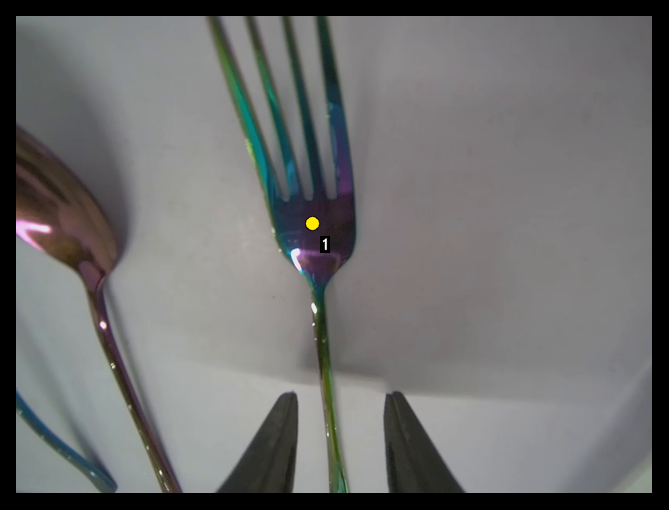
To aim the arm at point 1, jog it 1.0 centimetres to the left and 6.2 centimetres up.
